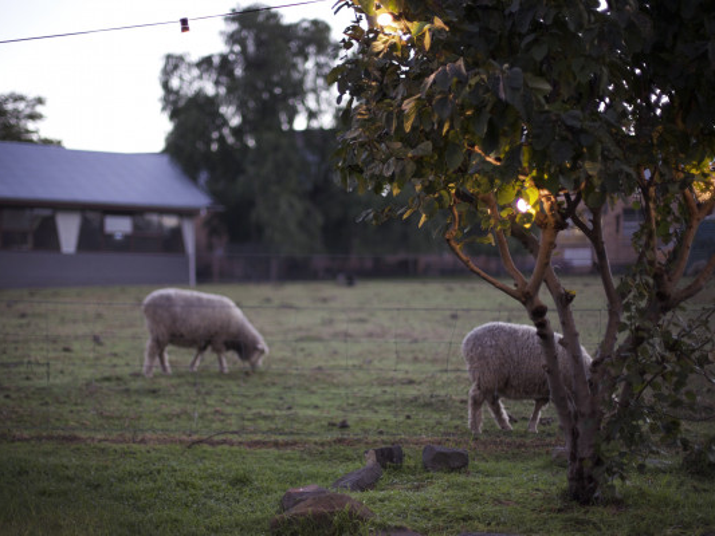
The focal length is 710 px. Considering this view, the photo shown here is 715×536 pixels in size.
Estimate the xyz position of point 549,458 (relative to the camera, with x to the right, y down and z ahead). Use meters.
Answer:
(1.72, 1.71, 6.38)

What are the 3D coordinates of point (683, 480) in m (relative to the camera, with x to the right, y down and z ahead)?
(2.55, 1.66, 5.59)

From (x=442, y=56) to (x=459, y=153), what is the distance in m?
0.62

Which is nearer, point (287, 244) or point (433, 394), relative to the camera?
point (433, 394)

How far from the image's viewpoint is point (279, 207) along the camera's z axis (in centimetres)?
3112

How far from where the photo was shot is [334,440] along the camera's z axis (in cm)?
736

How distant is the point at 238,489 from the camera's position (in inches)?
226

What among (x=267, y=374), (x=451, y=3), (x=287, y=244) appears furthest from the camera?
(x=287, y=244)

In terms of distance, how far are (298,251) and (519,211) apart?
27.4 m

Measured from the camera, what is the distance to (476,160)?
3.92 metres

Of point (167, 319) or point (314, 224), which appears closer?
point (167, 319)

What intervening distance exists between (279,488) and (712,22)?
14.6ft

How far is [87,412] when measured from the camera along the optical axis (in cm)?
864

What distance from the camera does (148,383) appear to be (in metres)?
10.7

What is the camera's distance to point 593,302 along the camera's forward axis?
9480 mm

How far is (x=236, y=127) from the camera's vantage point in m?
33.6

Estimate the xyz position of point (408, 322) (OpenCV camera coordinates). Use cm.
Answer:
(131, 140, 1828)

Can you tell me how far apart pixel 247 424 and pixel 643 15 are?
6154 millimetres

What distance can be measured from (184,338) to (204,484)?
668 centimetres

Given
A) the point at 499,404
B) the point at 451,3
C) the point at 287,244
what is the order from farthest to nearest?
1. the point at 287,244
2. the point at 499,404
3. the point at 451,3

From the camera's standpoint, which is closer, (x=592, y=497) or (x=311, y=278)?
(x=592, y=497)

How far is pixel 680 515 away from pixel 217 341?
8970 millimetres

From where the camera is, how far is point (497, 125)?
3.71 meters
